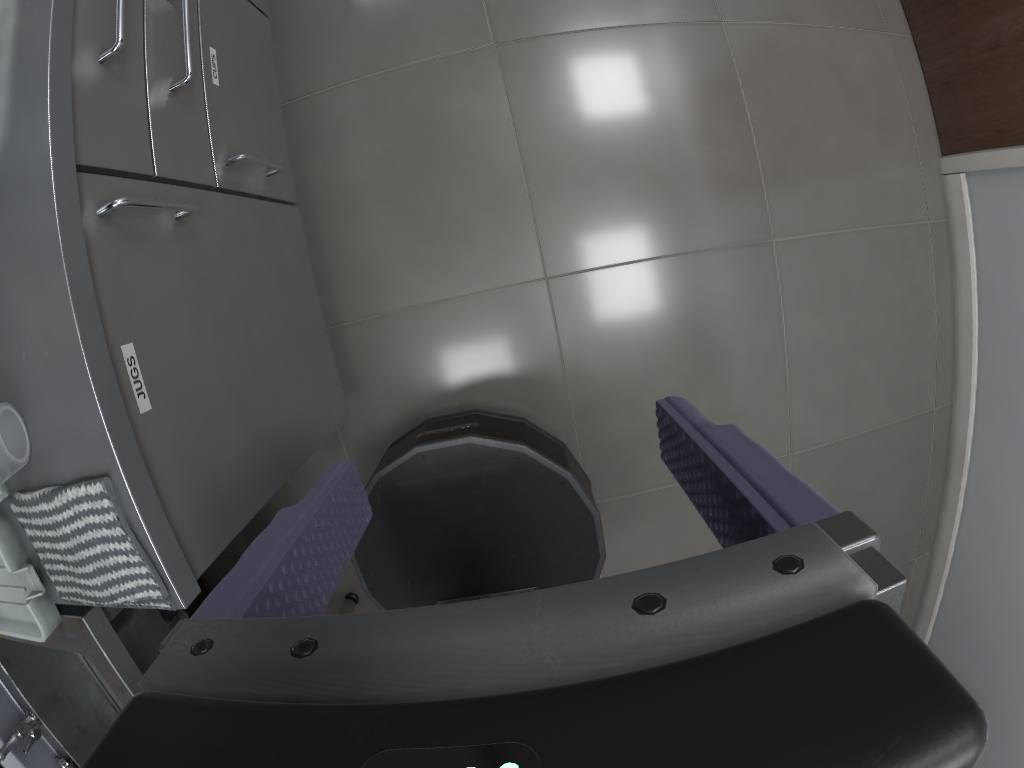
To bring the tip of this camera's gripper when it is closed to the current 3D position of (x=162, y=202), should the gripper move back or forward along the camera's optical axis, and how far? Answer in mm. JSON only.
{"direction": "forward", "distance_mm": 315}

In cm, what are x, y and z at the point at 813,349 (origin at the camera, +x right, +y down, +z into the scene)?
(82.6, -9.5, 124.1)

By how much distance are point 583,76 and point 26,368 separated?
1227 mm

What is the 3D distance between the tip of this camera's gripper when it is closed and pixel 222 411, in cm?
61.6

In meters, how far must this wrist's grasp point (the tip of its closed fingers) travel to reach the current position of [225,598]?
0.109

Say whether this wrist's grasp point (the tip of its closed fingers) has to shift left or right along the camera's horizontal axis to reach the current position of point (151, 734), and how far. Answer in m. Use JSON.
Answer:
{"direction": "left", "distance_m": 0.047}

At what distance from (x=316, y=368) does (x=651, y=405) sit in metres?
0.811

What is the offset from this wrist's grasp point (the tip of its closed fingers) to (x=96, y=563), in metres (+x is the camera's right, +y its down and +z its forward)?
(-0.474, 0.177, 0.244)

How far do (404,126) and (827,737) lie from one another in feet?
4.239

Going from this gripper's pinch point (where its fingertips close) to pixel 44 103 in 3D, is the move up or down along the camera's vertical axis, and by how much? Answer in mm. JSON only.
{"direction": "up", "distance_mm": 319}

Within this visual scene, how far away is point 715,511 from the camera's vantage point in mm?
125

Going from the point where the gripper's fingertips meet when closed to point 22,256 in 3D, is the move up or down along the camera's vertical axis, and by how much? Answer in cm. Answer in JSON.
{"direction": "up", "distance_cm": 16.3}

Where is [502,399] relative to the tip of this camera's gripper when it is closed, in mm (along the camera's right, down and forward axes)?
(-22, 10, 1091)

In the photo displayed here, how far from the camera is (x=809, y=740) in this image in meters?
0.034

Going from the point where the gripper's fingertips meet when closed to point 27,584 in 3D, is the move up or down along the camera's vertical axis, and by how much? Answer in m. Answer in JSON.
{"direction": "down", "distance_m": 0.243}

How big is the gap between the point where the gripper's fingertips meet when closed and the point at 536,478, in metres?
0.890

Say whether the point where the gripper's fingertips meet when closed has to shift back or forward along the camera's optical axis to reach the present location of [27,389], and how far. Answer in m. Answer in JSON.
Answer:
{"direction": "forward", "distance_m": 0.207}

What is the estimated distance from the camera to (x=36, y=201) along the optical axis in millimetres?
342

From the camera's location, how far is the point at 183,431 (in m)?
0.549

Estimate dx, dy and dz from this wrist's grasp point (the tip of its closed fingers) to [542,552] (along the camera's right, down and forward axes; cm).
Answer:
(6.9, 34.6, 91.6)
